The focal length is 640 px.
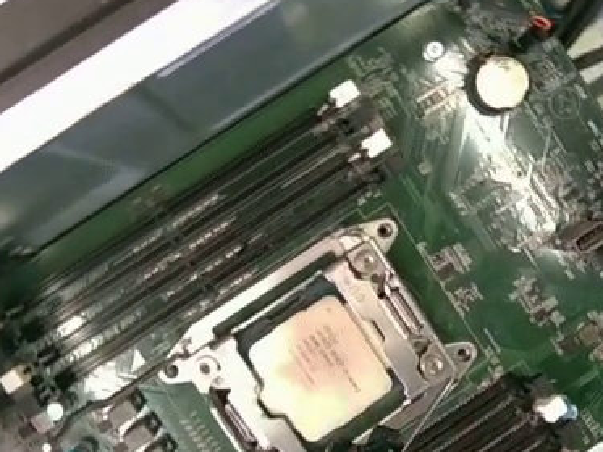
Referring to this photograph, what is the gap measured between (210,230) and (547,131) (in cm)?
13.3

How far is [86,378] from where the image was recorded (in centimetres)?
23.8

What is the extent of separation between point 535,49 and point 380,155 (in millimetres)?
74

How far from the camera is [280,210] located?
23.7 cm

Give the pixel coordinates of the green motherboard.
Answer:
(566, 291)

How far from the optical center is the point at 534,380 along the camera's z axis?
227 millimetres

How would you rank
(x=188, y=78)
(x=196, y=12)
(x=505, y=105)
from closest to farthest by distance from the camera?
(x=196, y=12), (x=188, y=78), (x=505, y=105)

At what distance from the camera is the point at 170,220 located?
236 millimetres

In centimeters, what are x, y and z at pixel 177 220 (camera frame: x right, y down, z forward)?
(-4.5, -0.2, 23.6)

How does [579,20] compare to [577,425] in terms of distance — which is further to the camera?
[579,20]

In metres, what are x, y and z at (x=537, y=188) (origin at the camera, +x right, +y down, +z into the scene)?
(0.091, -0.015, 0.243)

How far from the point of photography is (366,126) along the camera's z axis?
234mm

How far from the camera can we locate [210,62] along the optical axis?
0.476 feet

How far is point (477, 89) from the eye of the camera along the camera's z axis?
23.5cm

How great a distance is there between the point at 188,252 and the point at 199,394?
53 millimetres

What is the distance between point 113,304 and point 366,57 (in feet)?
0.428

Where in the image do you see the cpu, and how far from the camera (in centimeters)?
(317, 372), 23.3 centimeters

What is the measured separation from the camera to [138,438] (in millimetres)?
234
